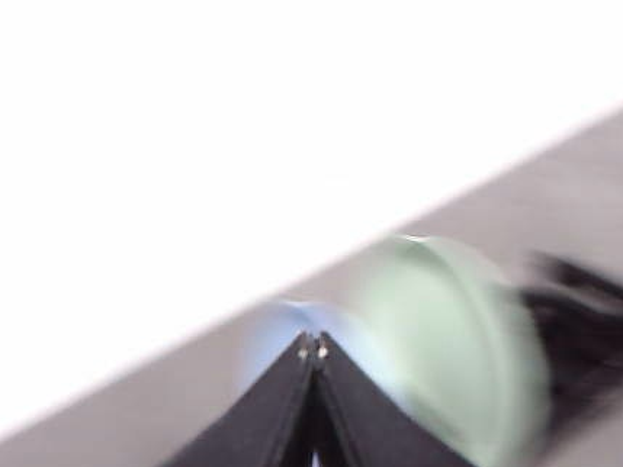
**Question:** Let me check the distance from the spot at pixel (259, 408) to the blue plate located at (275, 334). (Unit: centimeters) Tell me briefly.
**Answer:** I get 46.0 cm.

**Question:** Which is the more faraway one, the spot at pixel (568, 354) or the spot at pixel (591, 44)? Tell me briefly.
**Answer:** Probably the spot at pixel (591, 44).

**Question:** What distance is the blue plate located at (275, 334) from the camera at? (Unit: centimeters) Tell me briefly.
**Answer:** 55.4 cm or so.

